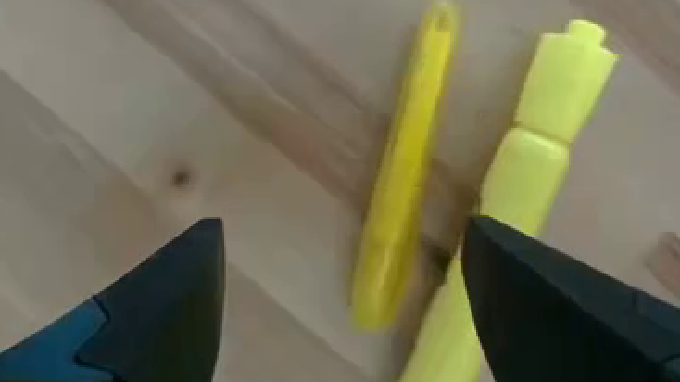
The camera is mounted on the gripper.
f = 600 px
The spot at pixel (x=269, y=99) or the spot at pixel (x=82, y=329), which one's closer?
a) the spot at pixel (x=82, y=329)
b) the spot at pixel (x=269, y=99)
a
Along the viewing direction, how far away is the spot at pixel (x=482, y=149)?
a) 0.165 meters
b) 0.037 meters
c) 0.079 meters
a
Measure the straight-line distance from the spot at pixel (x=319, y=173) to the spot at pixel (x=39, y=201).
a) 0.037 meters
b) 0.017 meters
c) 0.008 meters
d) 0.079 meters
d
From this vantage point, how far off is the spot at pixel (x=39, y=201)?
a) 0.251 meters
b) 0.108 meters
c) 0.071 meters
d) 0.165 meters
d
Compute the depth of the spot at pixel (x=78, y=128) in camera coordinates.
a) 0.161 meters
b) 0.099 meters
a
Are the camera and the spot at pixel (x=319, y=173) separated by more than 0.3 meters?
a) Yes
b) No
b
